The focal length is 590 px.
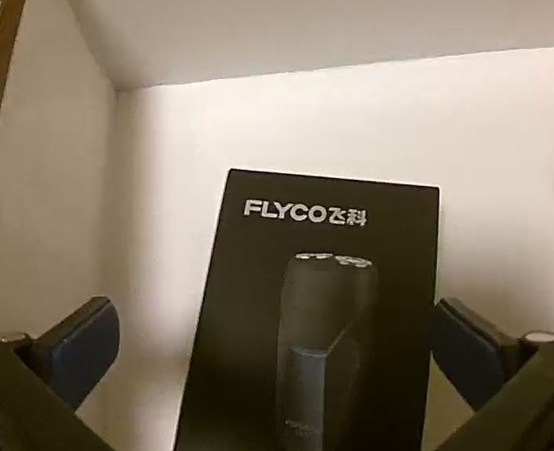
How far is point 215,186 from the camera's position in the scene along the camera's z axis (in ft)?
0.856

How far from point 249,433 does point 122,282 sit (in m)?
0.097

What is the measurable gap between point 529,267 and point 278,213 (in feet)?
0.368

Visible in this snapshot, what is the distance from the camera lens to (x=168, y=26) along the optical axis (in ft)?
0.786

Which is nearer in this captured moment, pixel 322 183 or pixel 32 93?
pixel 32 93

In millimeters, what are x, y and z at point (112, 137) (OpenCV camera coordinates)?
(-77, -41, 268)

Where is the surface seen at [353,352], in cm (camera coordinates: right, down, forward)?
(2.4, 4.1, 18.5)

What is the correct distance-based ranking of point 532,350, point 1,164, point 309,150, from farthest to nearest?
1. point 309,150
2. point 1,164
3. point 532,350

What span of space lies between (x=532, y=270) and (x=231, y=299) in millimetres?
128

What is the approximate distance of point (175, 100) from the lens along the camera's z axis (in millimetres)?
277

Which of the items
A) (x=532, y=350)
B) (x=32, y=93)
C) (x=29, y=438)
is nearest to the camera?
(x=29, y=438)

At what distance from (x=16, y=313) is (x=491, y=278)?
181 mm

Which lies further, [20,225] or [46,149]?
[46,149]

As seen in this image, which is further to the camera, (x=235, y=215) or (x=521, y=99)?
(x=521, y=99)

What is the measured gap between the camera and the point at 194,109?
275 mm

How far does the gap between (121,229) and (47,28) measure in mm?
94

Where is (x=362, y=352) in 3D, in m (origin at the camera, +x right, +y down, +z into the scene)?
(0.027, 0.041, 0.185)

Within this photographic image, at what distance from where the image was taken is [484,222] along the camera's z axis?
0.245 m

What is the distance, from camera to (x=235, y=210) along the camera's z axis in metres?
0.207

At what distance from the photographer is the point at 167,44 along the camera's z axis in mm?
251

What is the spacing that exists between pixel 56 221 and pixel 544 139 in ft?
0.706

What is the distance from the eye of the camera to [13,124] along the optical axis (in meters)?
0.167

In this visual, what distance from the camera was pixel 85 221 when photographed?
8.83 inches
